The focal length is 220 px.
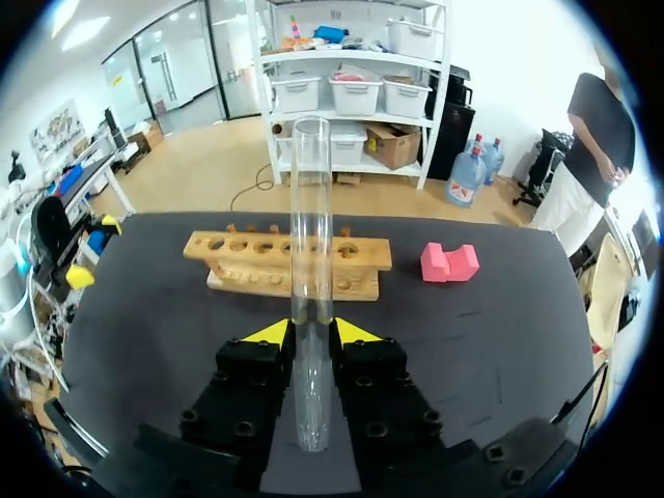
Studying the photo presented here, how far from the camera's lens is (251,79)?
247.0 centimetres

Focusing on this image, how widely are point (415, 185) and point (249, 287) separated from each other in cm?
167.9

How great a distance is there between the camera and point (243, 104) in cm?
279.4

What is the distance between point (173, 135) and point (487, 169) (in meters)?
4.50

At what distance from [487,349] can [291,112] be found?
1.46m

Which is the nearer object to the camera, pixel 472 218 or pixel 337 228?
pixel 337 228

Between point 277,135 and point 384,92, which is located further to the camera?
point 277,135

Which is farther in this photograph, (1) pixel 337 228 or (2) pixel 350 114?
(2) pixel 350 114

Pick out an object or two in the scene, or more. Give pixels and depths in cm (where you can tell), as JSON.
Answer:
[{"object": "wooden rack", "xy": [280, 264], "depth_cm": 22.5}, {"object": "pink block", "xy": [444, 264], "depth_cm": 26.5}, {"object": "clear glass test tube", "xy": [311, 238]}]

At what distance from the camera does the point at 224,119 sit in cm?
290.5

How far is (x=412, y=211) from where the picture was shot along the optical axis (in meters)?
1.44

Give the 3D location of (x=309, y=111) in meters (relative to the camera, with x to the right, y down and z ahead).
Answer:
(-0.054, -0.822, 1.216)

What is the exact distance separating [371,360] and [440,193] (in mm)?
1823

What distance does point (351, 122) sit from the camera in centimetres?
146.5

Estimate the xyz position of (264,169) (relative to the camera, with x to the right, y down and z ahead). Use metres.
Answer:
(-0.489, -0.648, 1.869)

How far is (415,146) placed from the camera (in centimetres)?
140.5

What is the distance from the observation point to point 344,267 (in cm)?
21.7

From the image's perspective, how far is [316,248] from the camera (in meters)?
0.10
